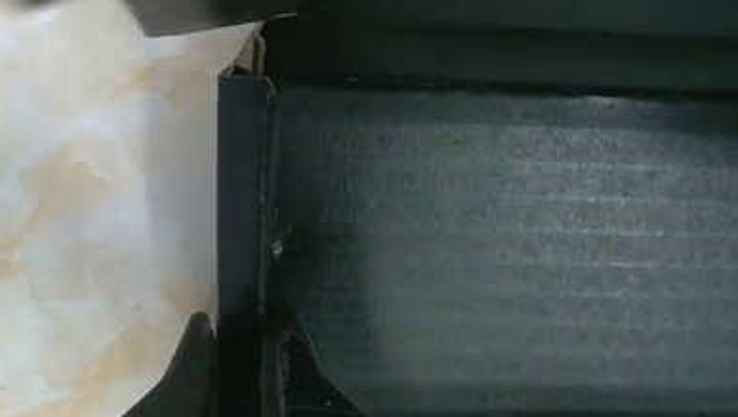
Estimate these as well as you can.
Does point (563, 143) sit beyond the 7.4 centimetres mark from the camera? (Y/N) Y.
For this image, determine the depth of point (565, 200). 16.1 centimetres.
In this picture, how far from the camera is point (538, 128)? 15.6 centimetres.
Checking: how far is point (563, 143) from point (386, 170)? 3.3 centimetres.
